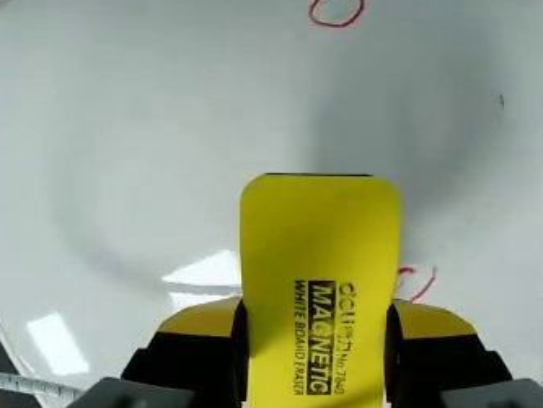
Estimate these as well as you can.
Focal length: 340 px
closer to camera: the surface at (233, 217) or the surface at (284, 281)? the surface at (284, 281)
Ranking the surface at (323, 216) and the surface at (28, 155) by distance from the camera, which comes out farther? the surface at (28, 155)
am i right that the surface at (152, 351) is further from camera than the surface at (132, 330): no
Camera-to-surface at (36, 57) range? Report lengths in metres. 0.192 m
